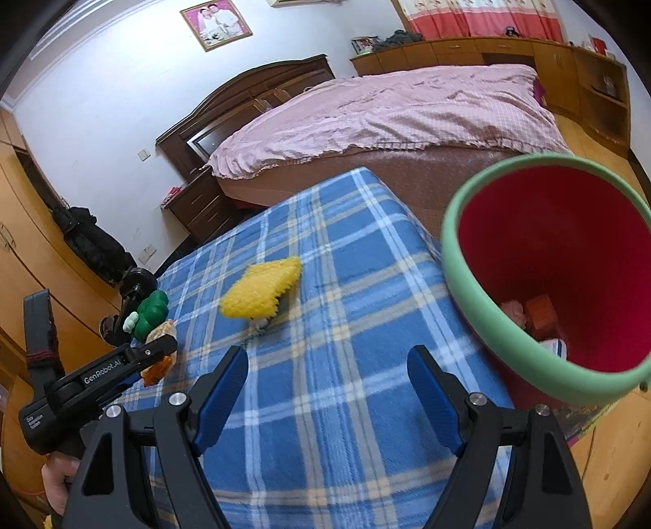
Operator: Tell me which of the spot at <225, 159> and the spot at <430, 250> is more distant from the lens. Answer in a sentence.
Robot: Depth comparison of the spot at <225, 159> and the spot at <430, 250>: the farther is the spot at <225, 159>.
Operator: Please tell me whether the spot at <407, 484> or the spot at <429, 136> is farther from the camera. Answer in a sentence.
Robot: Between the spot at <407, 484> and the spot at <429, 136>, the more distant from the lens is the spot at <429, 136>.
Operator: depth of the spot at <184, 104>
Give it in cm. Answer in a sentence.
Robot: The estimated depth of the spot at <184, 104> from the camera is 143.7 centimeters.
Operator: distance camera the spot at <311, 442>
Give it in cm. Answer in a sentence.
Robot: Along the camera's viewing axis, the spot at <311, 442> is 13.8 centimeters out.
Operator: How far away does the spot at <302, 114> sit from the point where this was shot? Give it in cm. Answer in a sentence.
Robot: From the viewpoint of this photo, the spot at <302, 114> is 142.9 centimeters away.
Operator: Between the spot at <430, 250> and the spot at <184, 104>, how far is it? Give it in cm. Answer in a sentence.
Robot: Measured point to point, the spot at <184, 104> and the spot at <430, 250> are 230.1 centimeters apart.
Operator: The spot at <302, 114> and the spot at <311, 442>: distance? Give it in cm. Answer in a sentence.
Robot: The spot at <311, 442> lies at a distance from the spot at <302, 114> of about 180.9 centimeters.
